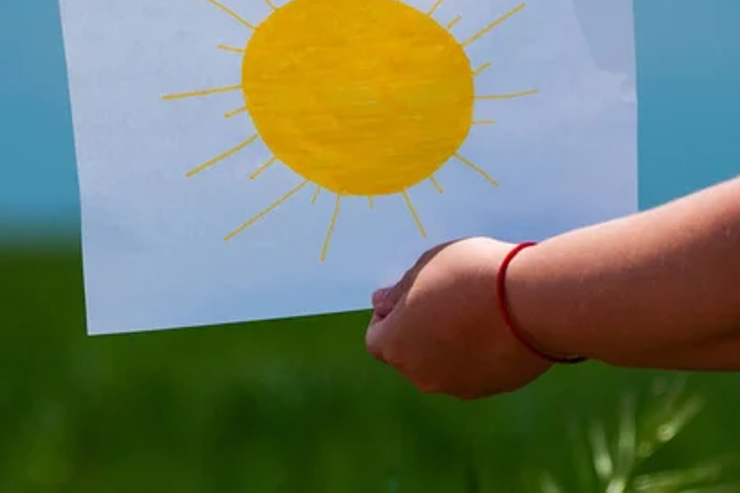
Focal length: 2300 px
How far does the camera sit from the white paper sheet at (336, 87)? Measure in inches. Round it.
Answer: The depth is 47 inches.
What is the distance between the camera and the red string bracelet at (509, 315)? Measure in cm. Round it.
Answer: Approximately 111 centimeters.
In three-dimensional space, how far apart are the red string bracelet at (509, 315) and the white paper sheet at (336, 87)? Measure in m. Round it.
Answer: Best guess: 0.16 meters.
